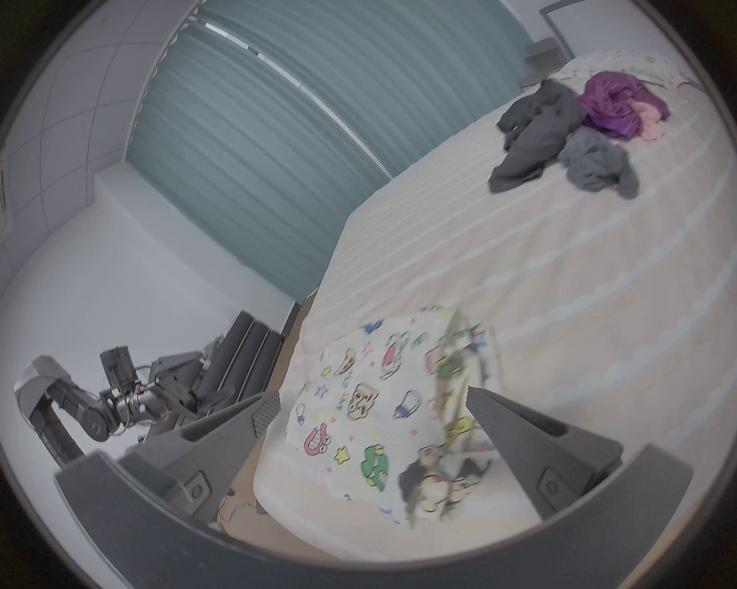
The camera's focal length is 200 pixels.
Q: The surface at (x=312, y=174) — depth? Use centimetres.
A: 137.0
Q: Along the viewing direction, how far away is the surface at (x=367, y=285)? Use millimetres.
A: 476
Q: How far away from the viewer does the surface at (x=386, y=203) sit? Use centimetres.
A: 85.4
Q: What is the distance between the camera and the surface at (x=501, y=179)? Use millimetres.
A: 319
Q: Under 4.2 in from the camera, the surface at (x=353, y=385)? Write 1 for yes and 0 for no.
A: 0
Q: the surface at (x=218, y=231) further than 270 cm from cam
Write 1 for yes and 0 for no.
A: 0
